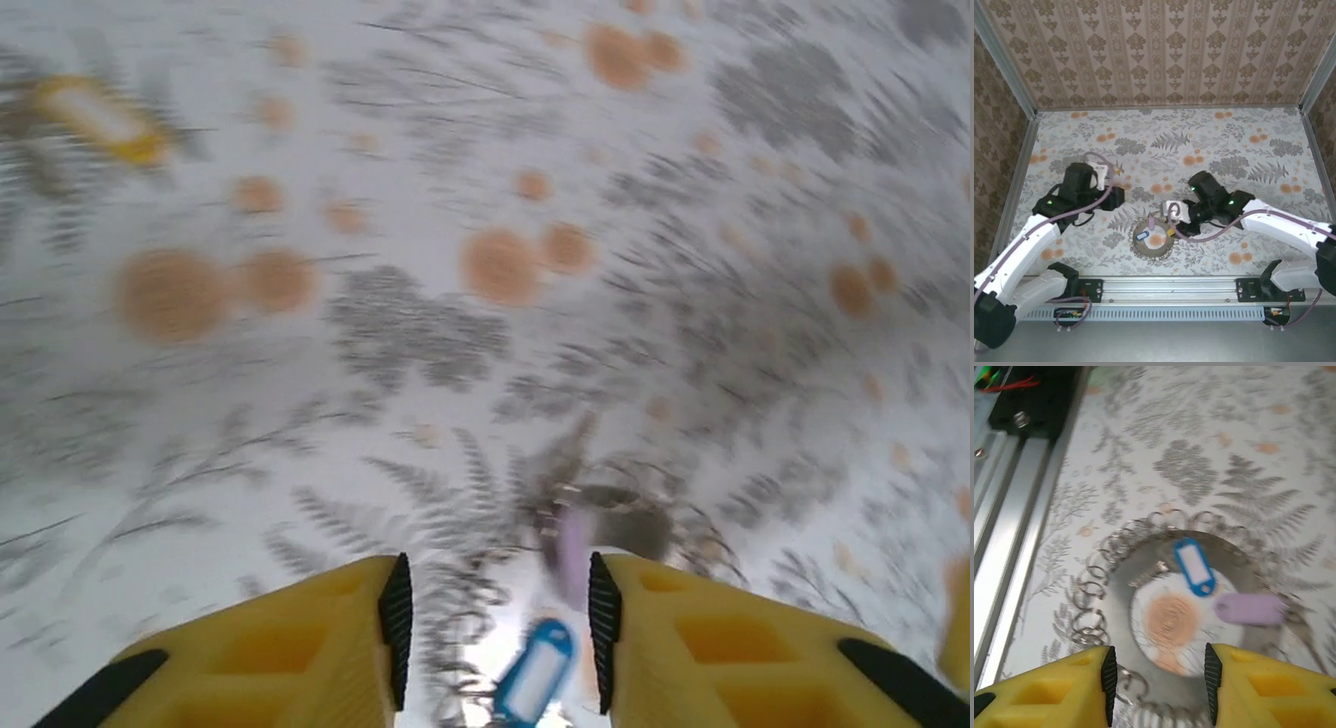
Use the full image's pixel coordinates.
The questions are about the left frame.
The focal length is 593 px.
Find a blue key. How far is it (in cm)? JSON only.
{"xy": [534, 673], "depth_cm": 25.2}
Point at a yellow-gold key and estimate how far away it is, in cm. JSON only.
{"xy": [101, 117], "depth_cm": 23.7}
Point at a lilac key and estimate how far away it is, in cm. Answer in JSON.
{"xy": [573, 546], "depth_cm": 27.5}
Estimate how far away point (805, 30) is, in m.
0.45
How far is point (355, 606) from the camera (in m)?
0.07
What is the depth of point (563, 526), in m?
0.28
